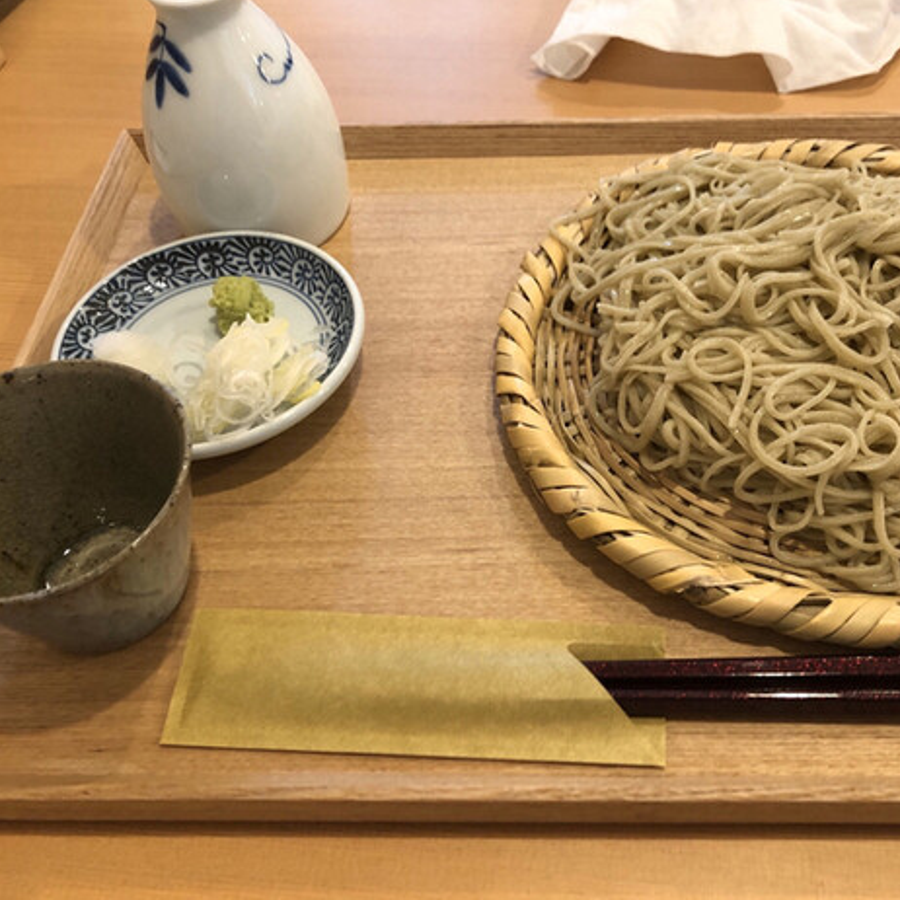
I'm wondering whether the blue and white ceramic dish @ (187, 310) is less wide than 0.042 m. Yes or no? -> no
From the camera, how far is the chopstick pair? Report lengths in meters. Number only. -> 0.321
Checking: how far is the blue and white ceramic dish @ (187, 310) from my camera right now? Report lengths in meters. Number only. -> 0.416
